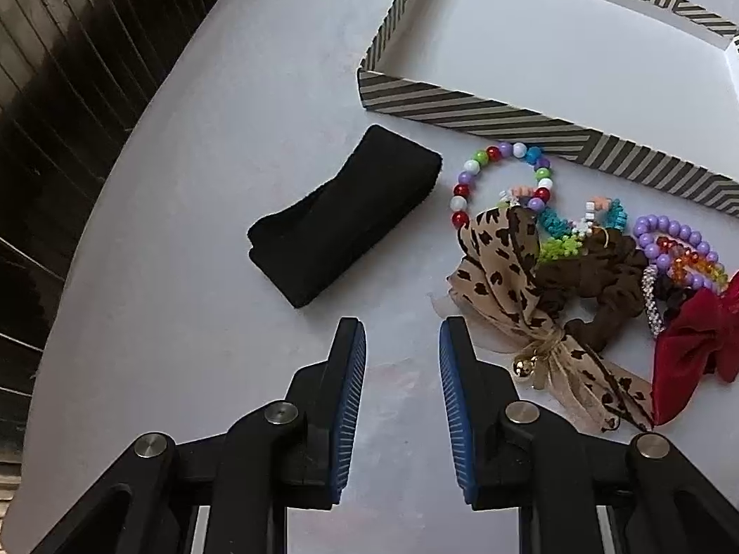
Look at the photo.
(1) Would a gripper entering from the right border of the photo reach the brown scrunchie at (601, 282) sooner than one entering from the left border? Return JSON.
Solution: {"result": "yes"}
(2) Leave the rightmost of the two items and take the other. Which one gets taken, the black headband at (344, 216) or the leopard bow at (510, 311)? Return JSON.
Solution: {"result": "the black headband"}
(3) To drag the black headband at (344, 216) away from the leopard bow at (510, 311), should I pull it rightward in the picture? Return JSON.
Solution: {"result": "no"}
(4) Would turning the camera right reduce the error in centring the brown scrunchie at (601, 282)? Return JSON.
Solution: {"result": "yes"}
